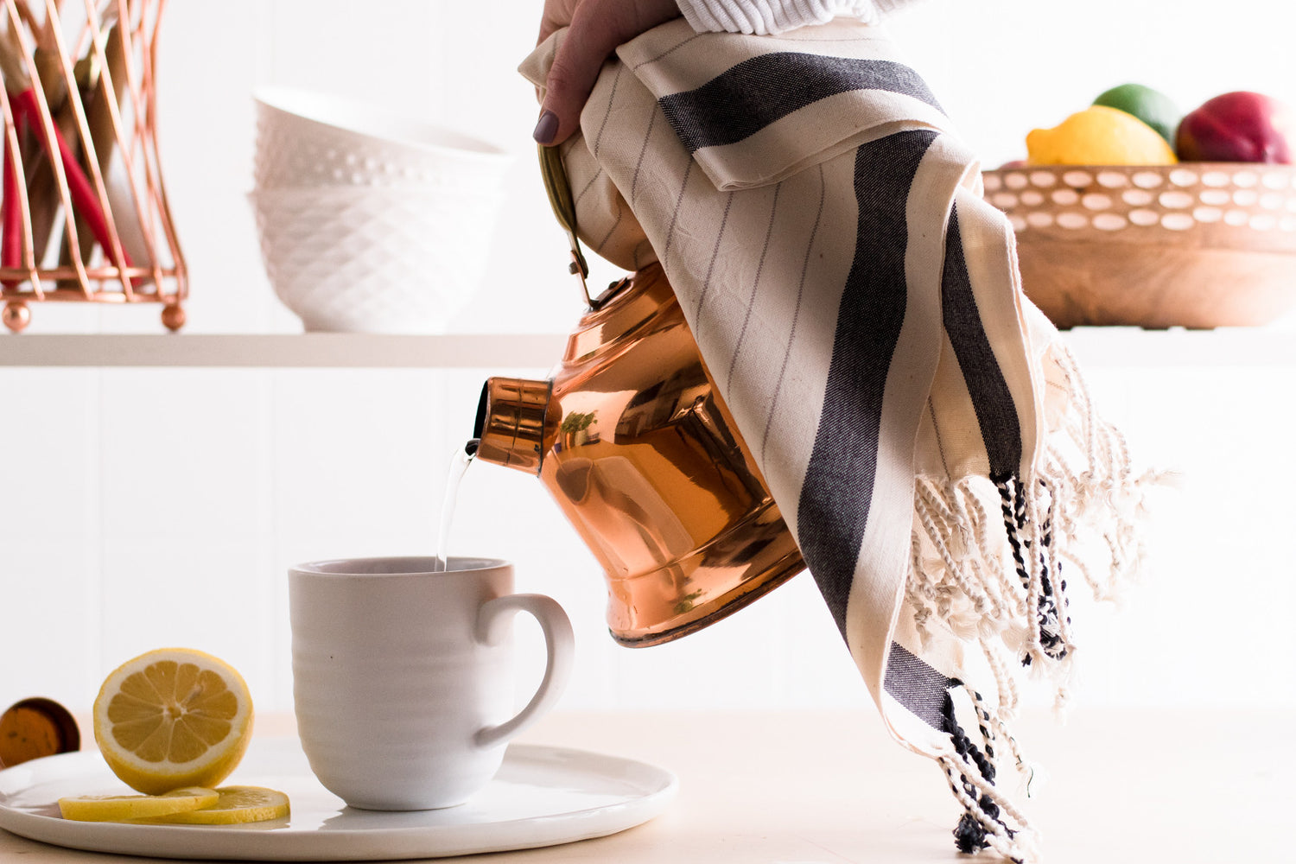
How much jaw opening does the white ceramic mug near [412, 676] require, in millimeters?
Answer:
around 114 millimeters
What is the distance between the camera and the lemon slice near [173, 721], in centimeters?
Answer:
around 93.4 centimeters
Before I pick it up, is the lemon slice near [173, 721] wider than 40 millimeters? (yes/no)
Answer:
yes
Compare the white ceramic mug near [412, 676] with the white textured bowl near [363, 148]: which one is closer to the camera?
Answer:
the white ceramic mug
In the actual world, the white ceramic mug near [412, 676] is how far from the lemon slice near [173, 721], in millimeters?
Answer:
around 133 millimeters
